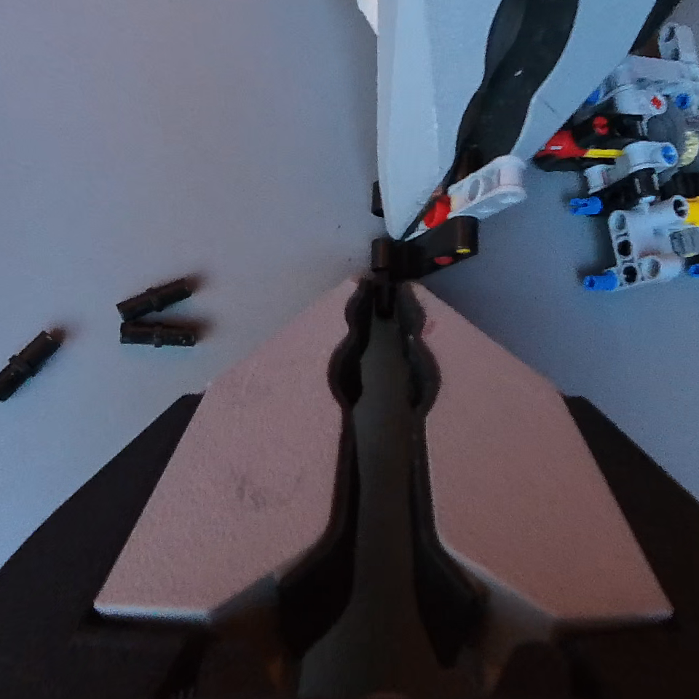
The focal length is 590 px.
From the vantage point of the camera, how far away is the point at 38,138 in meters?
0.137

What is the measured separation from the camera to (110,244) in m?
0.139

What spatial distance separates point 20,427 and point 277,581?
86mm

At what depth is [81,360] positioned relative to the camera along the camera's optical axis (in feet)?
0.439

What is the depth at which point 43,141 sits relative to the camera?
0.450ft

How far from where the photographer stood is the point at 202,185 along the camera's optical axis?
14.8 cm

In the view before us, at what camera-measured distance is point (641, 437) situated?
180mm

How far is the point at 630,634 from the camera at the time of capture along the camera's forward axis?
0.061 metres

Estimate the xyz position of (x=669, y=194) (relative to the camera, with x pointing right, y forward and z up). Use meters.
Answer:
(0.098, 0.173, 0.047)

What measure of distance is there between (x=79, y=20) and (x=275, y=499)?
5.11 inches

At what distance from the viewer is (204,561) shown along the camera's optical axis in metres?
0.071

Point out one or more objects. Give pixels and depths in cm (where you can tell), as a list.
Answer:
- small black pin (382, 294)
- grey worktop (68, 20): 14.3 cm
- red pin (438, 209): 14.2 cm

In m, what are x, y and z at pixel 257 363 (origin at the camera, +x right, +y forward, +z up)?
(-0.016, 0.103, -0.002)
